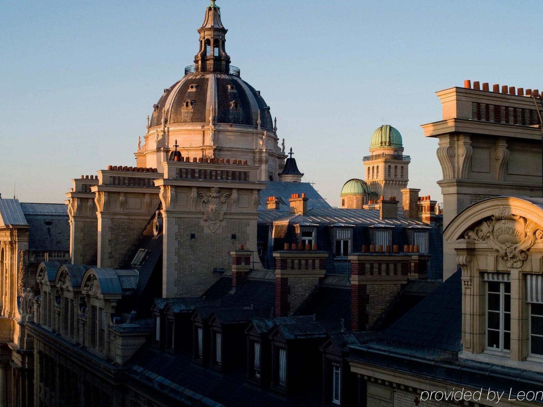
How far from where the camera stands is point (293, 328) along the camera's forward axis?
21.6m

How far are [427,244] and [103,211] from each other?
1775 cm

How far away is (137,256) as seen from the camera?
4071cm

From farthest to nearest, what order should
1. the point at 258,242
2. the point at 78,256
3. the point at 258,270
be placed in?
1. the point at 78,256
2. the point at 258,242
3. the point at 258,270

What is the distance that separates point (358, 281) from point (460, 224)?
7.09 meters

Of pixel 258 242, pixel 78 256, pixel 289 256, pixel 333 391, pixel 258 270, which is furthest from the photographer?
pixel 78 256

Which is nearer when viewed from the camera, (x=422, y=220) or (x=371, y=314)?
(x=371, y=314)

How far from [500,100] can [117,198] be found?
1026 inches

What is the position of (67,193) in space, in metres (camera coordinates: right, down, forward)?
(-12.47, -0.60, 48.73)

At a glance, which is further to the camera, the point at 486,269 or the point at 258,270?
the point at 258,270

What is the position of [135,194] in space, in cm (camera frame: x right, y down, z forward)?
(-738, -50, 4328)

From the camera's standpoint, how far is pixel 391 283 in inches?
905

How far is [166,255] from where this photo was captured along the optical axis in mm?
34445

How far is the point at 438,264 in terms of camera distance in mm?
41991

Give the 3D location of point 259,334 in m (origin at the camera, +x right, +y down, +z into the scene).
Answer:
(-0.33, 3.73, 22.53)

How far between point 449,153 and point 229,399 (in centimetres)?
940

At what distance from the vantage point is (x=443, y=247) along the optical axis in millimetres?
21197

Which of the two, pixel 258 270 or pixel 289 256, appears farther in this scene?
pixel 258 270

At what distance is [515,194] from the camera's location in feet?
72.3

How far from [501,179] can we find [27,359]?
130ft

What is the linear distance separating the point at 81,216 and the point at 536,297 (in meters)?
38.6

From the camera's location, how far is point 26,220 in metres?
60.0

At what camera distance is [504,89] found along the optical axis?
870 inches
